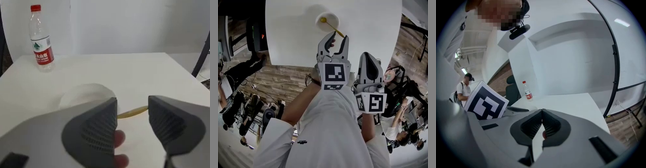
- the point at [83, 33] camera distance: 0.51m
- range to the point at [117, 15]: 0.44m
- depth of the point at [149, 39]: 0.56m
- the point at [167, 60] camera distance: 0.39m
